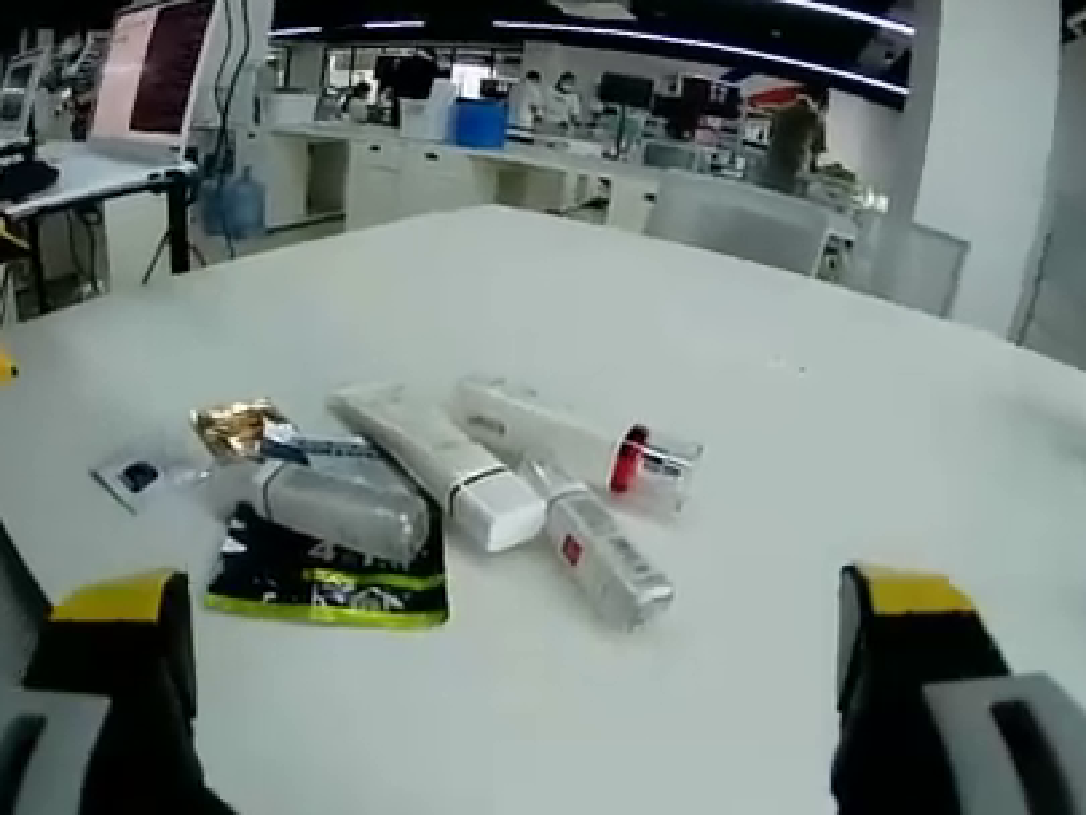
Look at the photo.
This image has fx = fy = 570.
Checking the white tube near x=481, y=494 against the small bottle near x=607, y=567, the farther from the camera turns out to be the white tube.
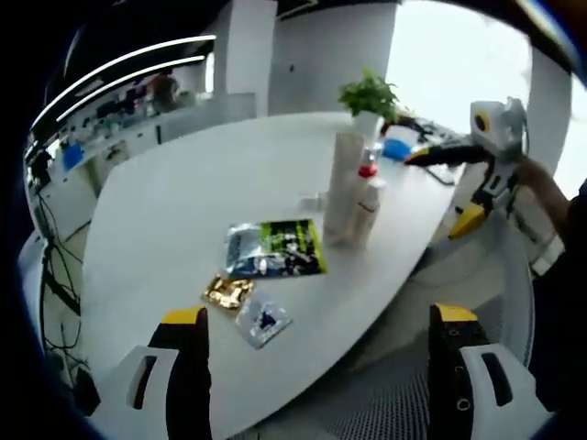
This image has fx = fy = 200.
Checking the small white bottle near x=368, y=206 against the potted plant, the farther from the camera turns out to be the potted plant.
